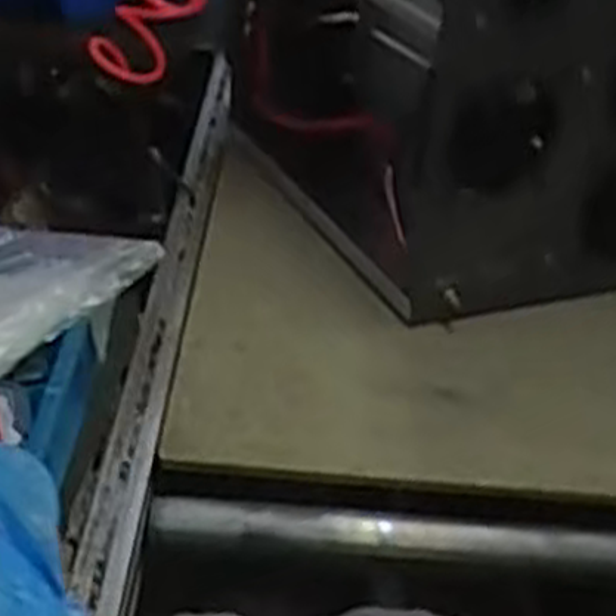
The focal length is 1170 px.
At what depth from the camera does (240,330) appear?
1123 millimetres

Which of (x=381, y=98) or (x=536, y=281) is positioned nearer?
(x=536, y=281)

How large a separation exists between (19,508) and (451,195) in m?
0.877

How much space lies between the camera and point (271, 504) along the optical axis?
3.126 feet

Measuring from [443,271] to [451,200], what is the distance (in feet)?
0.227

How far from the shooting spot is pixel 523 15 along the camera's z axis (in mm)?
1032

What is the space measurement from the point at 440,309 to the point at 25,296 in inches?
16.46

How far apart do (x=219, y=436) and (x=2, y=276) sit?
231mm

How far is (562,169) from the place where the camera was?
3.781ft

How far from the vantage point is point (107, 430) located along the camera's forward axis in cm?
99.0

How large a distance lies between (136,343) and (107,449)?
158 mm

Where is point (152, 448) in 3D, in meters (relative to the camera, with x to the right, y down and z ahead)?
(-0.132, 0.119, 0.989)

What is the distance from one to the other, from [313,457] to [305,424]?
3.5 cm

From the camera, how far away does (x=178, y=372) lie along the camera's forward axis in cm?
108.6

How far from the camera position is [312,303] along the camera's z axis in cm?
115.1

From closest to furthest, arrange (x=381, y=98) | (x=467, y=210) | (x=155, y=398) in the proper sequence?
(x=155, y=398), (x=467, y=210), (x=381, y=98)

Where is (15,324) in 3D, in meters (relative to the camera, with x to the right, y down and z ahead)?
(-0.235, 0.012, 0.930)

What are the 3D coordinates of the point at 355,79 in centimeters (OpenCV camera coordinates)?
(5.7, -28.2, 149.7)

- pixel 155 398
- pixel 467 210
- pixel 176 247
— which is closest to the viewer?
pixel 155 398

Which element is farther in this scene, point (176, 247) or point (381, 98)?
point (381, 98)

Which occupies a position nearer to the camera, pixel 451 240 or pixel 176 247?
pixel 451 240

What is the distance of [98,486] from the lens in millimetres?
934

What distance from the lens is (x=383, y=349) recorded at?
1109mm
